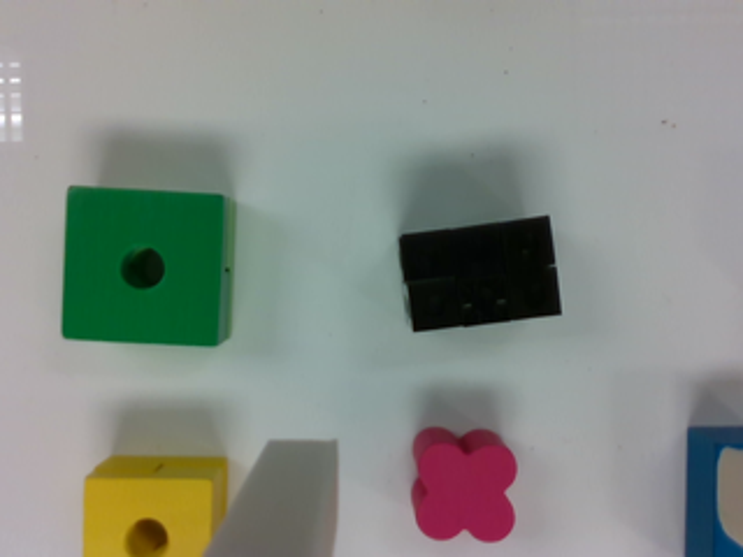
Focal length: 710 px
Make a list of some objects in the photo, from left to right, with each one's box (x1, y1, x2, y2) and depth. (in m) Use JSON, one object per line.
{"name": "green cube block", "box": [63, 186, 235, 346], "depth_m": 0.294}
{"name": "yellow cube block", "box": [84, 457, 228, 557], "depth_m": 0.282}
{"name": "black rectangular block", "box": [399, 216, 562, 332], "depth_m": 0.273}
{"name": "pink flower-shaped block", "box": [413, 427, 518, 543], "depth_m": 0.287}
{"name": "blue block", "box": [685, 427, 743, 557], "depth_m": 0.298}

